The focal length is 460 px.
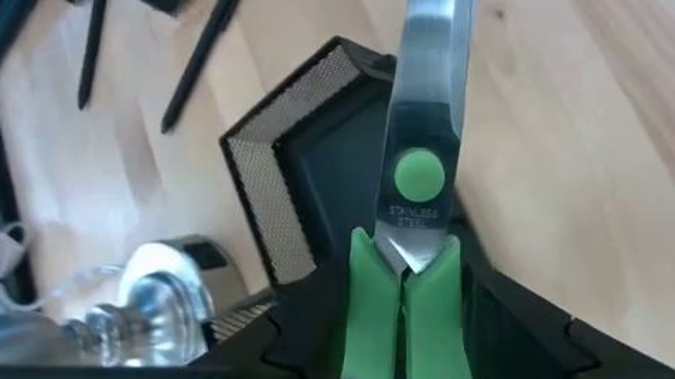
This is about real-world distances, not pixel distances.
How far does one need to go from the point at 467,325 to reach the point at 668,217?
146 mm

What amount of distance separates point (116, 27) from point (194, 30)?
0.394ft

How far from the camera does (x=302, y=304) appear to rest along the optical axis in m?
0.079

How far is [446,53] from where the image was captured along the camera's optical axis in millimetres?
93

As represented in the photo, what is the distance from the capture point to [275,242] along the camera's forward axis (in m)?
0.270

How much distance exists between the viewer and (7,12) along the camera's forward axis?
56.3cm

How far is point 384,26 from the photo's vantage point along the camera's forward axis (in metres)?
0.270

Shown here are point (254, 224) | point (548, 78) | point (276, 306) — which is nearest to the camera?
point (276, 306)

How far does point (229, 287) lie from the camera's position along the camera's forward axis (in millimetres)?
331

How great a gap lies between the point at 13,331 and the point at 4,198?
397mm

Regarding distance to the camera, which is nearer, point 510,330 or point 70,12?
point 510,330

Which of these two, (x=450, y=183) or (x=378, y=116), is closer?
(x=450, y=183)

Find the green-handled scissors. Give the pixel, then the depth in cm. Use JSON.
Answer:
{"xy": [411, 212], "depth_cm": 9.5}

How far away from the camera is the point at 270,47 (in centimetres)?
32.5

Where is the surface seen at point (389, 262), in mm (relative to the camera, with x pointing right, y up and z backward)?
(11, -15, -97)

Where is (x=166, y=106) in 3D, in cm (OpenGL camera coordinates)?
(-14.5, 7.0, -39.9)

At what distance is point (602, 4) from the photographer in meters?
0.201

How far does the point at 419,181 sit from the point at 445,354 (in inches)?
1.44
